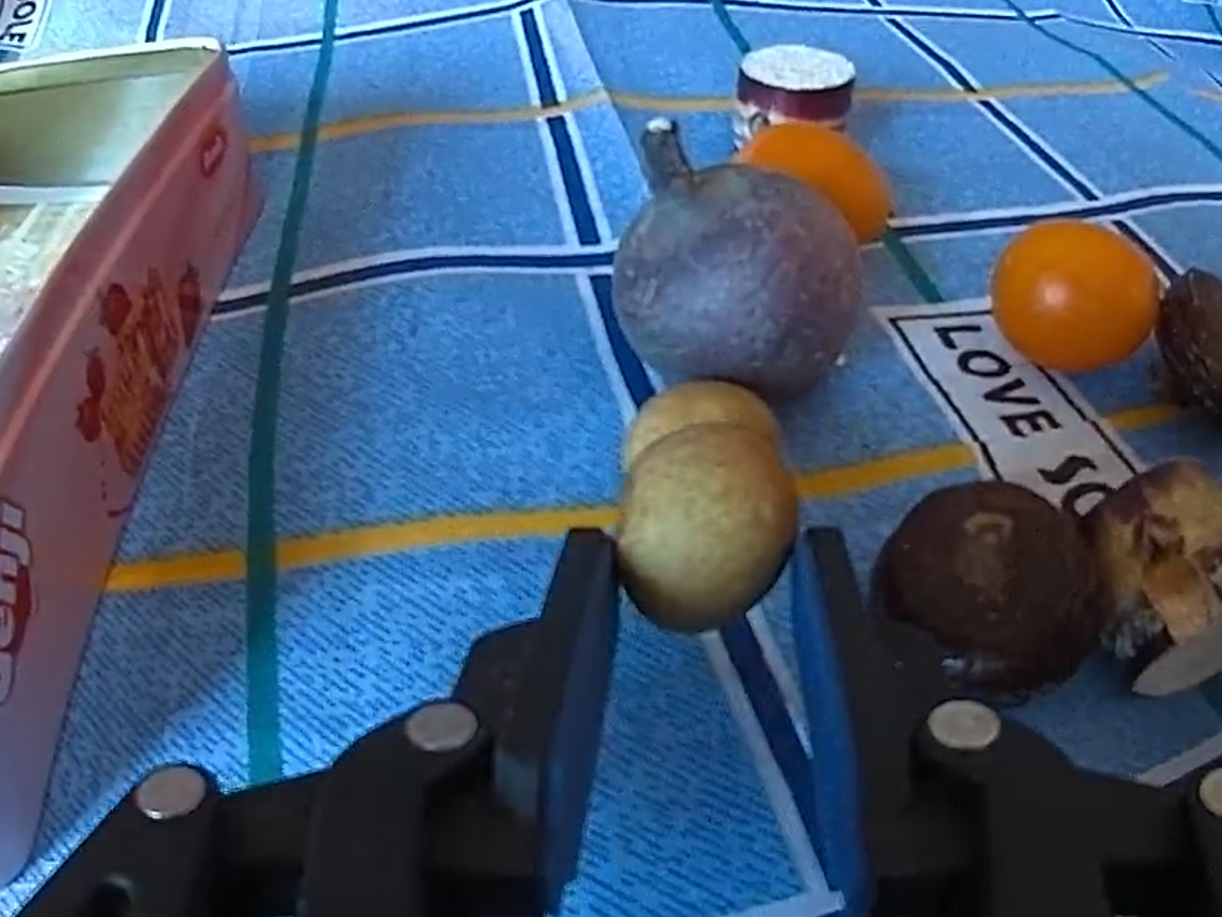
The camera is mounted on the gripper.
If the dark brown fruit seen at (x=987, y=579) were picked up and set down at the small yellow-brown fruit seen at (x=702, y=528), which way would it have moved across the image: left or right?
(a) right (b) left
(b)
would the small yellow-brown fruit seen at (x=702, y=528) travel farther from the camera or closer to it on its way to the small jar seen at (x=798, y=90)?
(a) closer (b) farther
(b)
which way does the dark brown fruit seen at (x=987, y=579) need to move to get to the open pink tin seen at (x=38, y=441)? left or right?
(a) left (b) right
(a)
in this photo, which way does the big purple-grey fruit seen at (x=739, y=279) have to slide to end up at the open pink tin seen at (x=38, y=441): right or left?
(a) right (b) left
(b)
